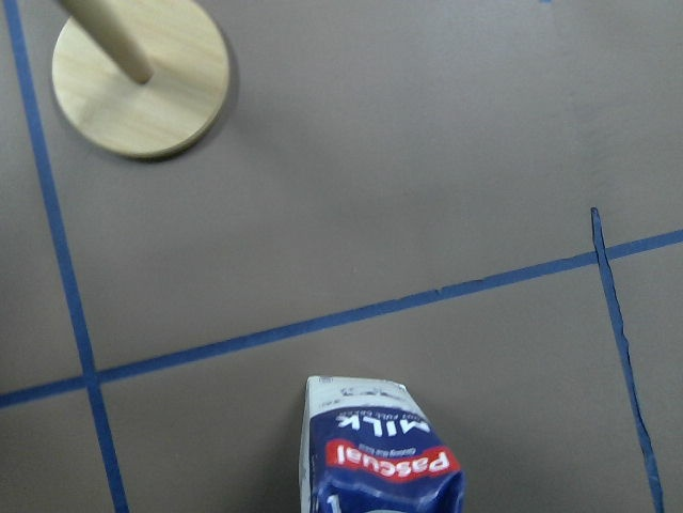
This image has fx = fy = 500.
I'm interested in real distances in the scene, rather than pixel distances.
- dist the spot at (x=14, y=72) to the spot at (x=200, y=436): 29.9 centimetres
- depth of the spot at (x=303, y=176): 37.4 centimetres
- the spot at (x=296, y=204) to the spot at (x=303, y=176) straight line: 2.2 centimetres
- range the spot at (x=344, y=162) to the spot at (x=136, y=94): 15.8 centimetres
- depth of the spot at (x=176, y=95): 36.1 centimetres
